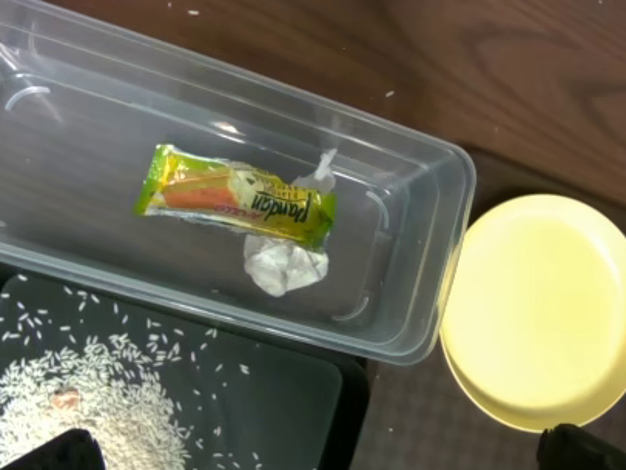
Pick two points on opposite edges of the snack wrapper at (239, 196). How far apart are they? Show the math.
True size ≈ 13.3 cm
Edges: (146, 178), (334, 216)
Apparent size = √((334 − 146)² + (216 − 178)²) = 192 px
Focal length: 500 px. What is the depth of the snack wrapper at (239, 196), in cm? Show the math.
Distance = focal length × true size / apparent size = 500 × 13.3 / 192 = 34.6 cm
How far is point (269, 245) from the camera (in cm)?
34.1
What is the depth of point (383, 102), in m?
0.399
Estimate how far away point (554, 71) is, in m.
0.428
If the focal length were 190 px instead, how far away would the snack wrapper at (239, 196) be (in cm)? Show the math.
Distance = focal length × true size / apparent size = 190 × 13.3 / 192 = 13.2 cm
